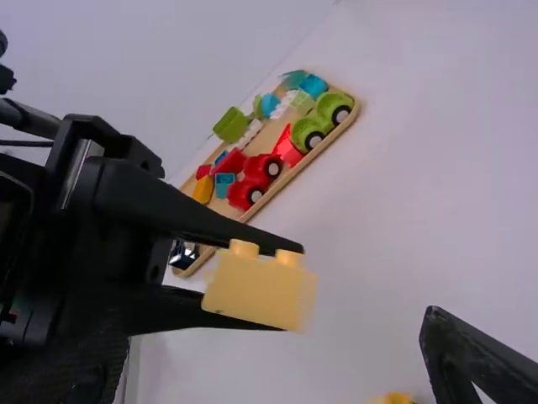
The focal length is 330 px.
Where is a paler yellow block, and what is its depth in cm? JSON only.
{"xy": [270, 292], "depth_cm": 10.8}
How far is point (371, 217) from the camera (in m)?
0.329
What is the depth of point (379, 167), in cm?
36.0
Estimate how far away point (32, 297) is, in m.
0.112
